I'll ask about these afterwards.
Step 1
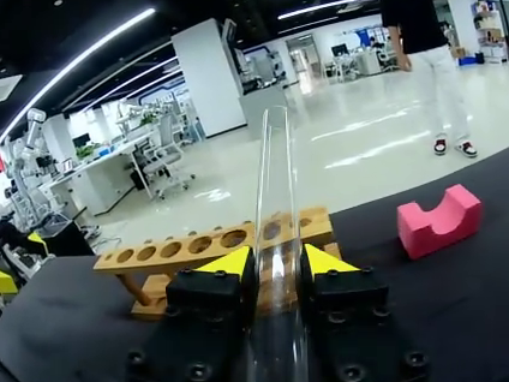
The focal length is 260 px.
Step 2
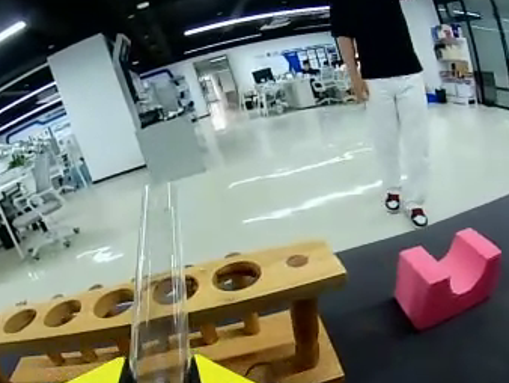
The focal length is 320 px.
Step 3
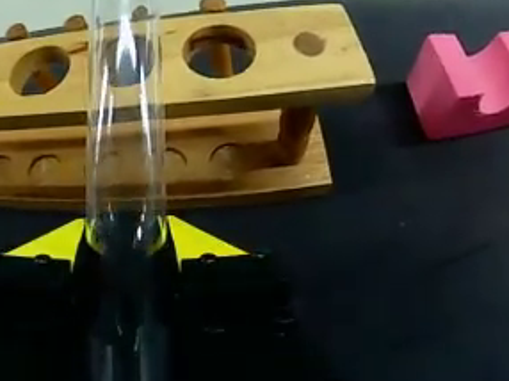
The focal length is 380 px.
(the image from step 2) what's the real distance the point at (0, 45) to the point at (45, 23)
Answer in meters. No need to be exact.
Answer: ~0.8 m
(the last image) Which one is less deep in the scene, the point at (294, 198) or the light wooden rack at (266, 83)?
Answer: The light wooden rack at (266, 83) is the nearer one.
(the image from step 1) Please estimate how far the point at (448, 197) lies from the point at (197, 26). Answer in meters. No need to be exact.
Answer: The distance is about 5.2 m.
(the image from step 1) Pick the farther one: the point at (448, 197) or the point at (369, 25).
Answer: I'd go with the point at (369, 25).
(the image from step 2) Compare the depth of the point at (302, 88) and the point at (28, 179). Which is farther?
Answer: That's the point at (302, 88).
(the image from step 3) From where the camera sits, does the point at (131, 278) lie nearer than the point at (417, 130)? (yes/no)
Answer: yes
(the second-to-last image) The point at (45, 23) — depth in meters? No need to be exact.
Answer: About 2.9 m from the camera.
